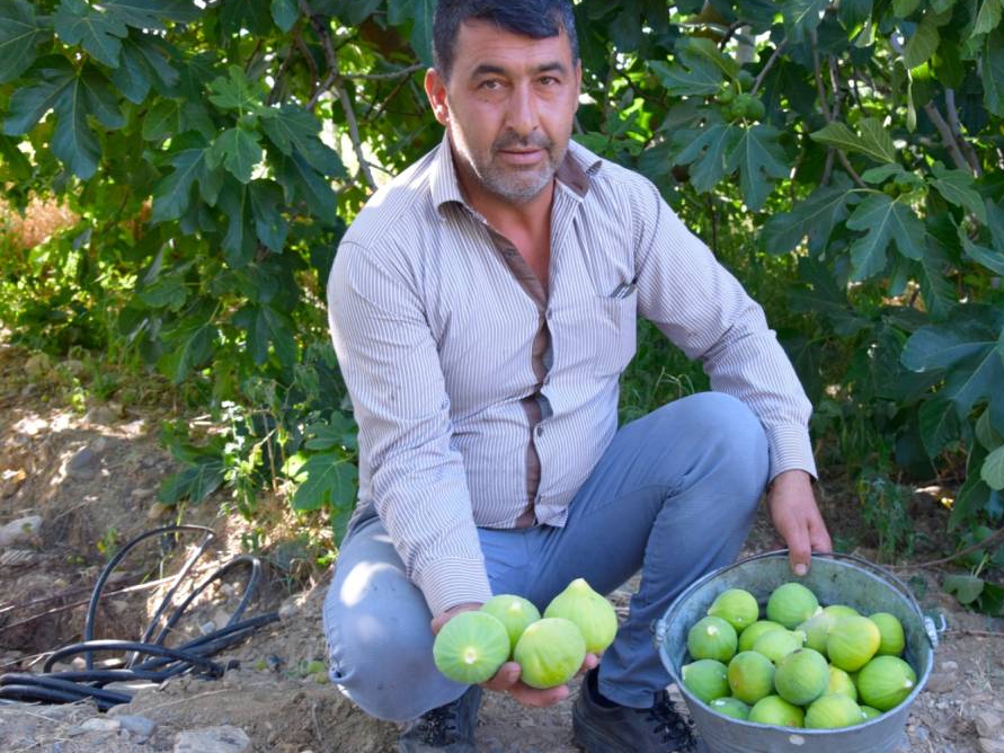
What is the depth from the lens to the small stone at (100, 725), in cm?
283.2
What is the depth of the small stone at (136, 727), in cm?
286.1
